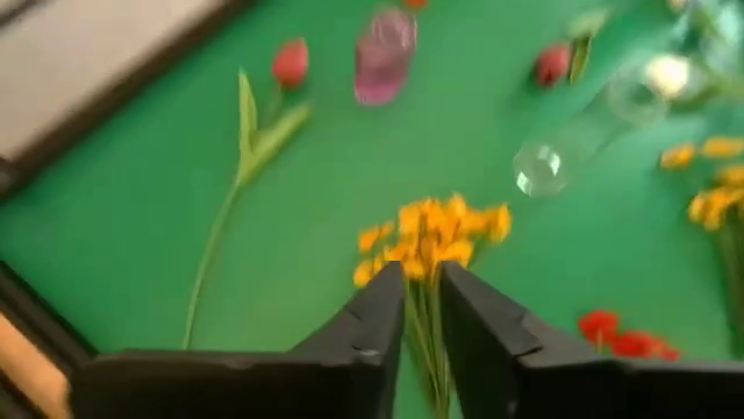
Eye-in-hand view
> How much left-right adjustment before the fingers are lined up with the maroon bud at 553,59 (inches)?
7.4 in right, more or less.
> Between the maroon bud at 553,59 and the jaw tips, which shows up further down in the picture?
The jaw tips are further down in the picture.
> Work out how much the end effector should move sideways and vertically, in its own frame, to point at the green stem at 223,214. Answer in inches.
Move the gripper 6.2 in left and 2.8 in down.
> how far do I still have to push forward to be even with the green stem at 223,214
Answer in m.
Around 0.244 m to go.
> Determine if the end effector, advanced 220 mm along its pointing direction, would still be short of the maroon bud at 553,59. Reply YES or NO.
YES
